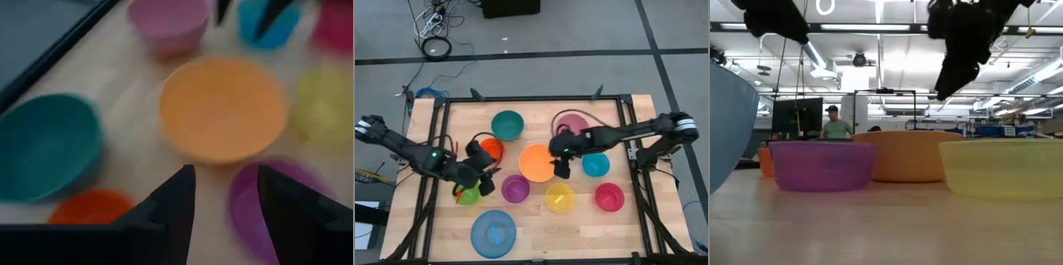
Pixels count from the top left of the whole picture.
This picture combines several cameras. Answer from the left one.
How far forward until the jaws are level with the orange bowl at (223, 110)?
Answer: Looking down the gripper's axis, the fingertips are behind the orange bowl at (223, 110) by 0.275 meters.
